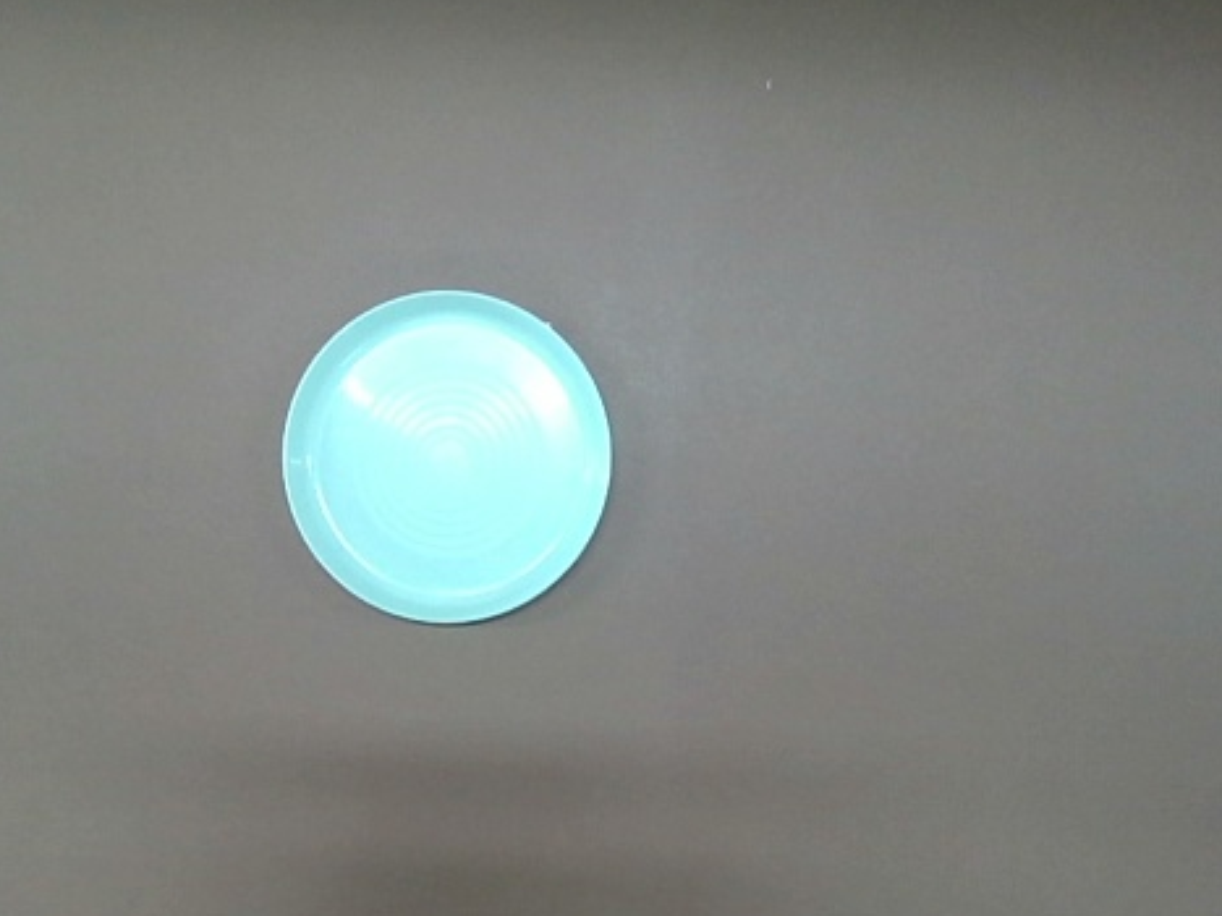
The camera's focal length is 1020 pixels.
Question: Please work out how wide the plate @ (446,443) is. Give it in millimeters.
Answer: 187 millimeters

